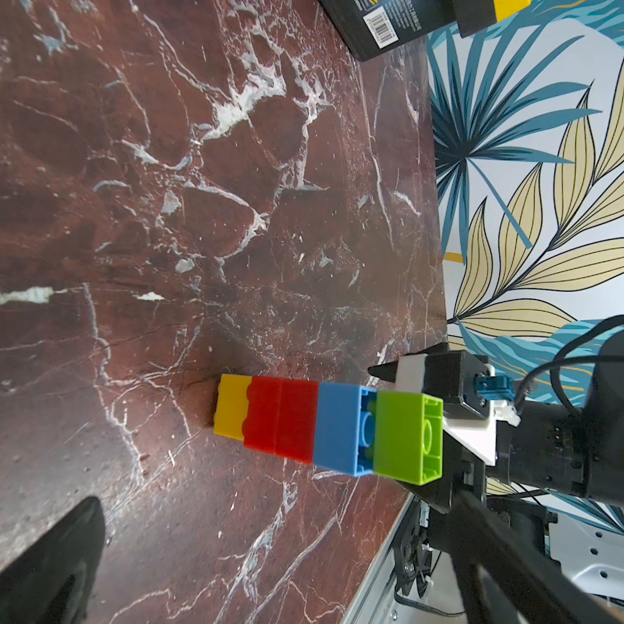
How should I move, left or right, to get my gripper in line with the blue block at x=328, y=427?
For the blue block at x=328, y=427, it's right.

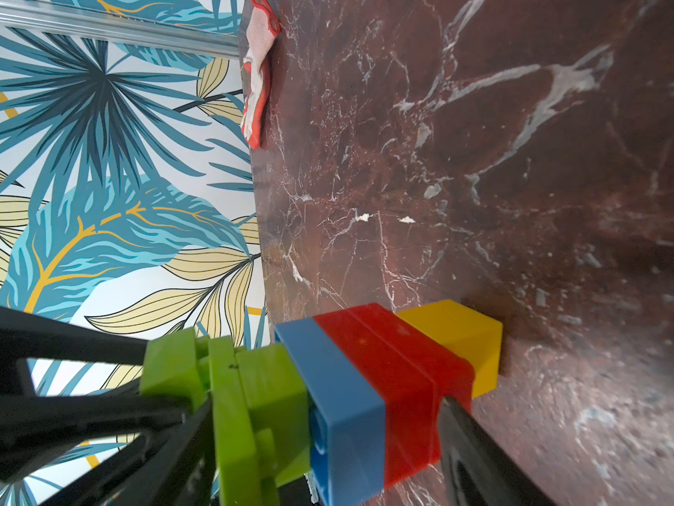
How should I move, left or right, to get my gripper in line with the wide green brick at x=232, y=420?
For the wide green brick at x=232, y=420, it's left.

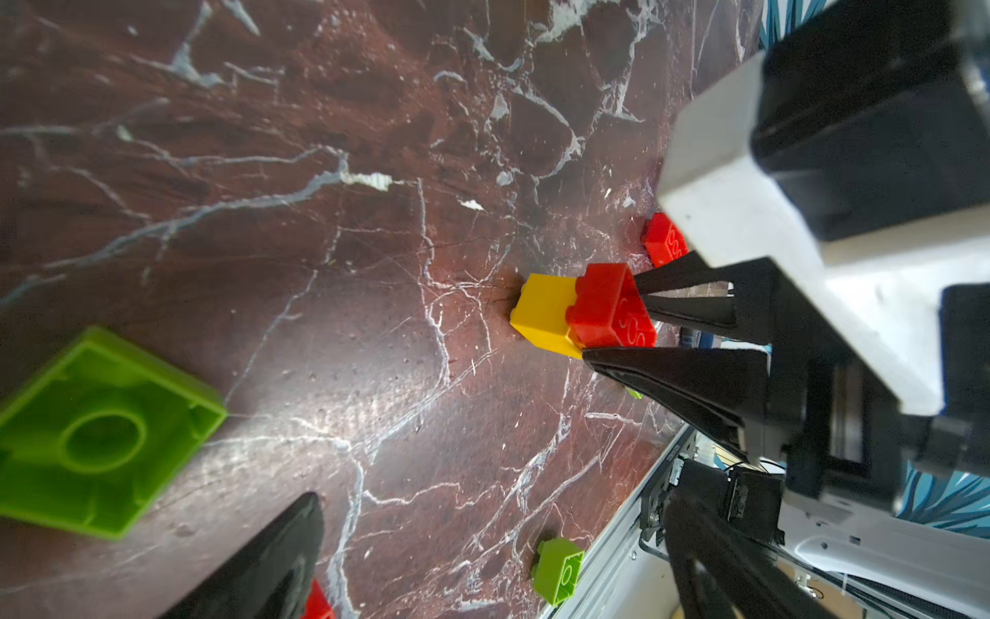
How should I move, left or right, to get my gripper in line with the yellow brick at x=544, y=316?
For the yellow brick at x=544, y=316, it's right.

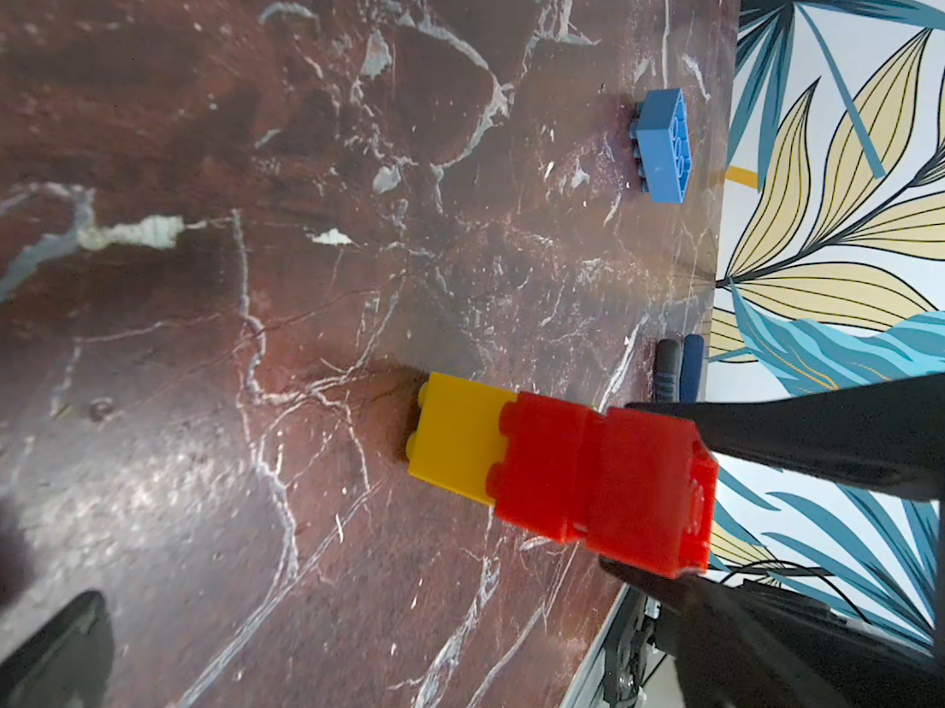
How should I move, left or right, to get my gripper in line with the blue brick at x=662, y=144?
For the blue brick at x=662, y=144, it's right.

